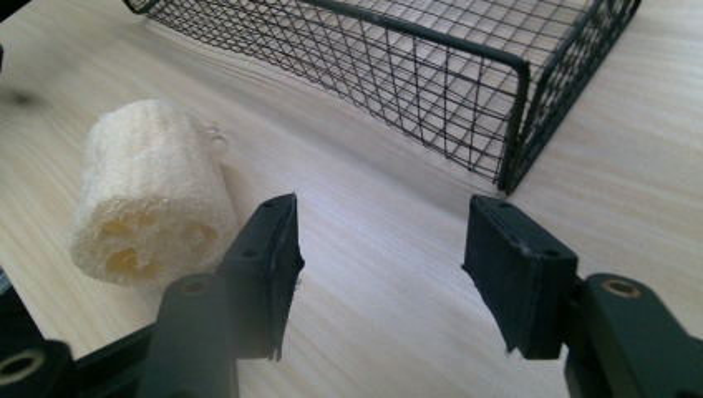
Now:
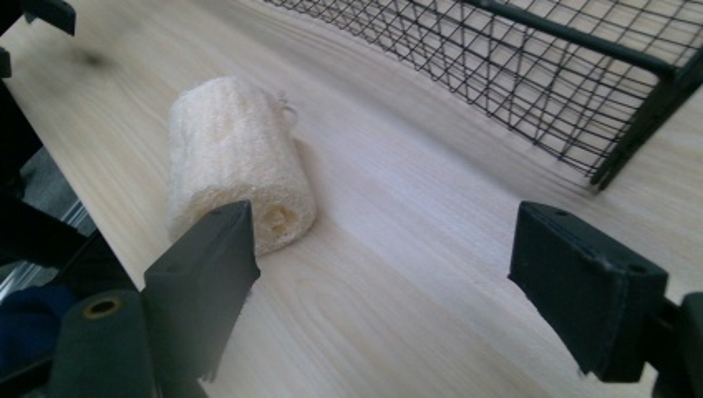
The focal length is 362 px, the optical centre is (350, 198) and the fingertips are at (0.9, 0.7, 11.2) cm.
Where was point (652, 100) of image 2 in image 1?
[521, 98]
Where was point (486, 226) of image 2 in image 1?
[407, 236]
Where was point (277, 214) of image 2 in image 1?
[196, 232]
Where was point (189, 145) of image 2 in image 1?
[101, 160]
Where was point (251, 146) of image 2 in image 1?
[167, 161]
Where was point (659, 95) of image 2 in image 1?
[524, 92]
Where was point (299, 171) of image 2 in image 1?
[220, 188]
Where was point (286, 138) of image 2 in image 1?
[209, 158]
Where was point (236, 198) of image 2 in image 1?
[147, 209]
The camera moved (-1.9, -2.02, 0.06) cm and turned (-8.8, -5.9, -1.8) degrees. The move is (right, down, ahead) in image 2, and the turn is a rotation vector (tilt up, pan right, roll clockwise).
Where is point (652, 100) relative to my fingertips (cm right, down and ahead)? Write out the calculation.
Same point in image 1: (521, 98)
Lens distortion: small
Without the rotation = (521, 98) rotated by (8.8, 5.9, 1.8) degrees = (585, 34)
Disparity in x = 585 − 652 = -67 px
Pixels from centre = 585 − 350 = 235 px
Depth = (focal length × move right − pixels from centre × move ahead) / disparity = (362 × (-1.9) − 235 × 0.06) / (-67) = (-687.8 − 14.1) / (-67) = -701.9 / (-67) = 10.5 cm
Right of the camera ≈ 8.9 cm
Down from the camera ≈ -2.9 cm
Offset = (right, down, depth) − fingertips = (8.9, -2.9, 10.5) − (0.9, 0.7, 11.2) = (8.0, -3.6, -0.7) cm
Would the fingertips close on that exact spot? no
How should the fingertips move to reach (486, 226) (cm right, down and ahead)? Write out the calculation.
Same point in image 1: (407, 236)
Lens distortion: small
Without the rotation = (407, 236) rotated by (8.8, 5.9, 1.8) degrees = (445, 183)
Disparity in y = 183 − 226 = -43 px
Pixels from centre = 183 − 198 = -15 px
Depth = (focal length × move down − pixels from centre × move ahead) / disparity = (362 × (-2.02) − (-15) × 0.06) / (-43) = (-731.24 − (-0.9)) / (-43) = -730.34 / (-43) = 17.0 cm
Right of the camera = (x − centre x) × depth / focal length = (486 − 350) × 17.0 / 362 = 6.4 cm
Down from the camera = (y − centre y) × depth / focal length = (226 − 198) × 17.0 / 362 = 1.3 cm
Offset = (right, down, depth) − fingertips = (6.4, 1.3, 17.0) − (0.9, 0.7, 11.2) = (5.5, 0.6, 5.8) cm
Would the fingertips close on that exact spot? no
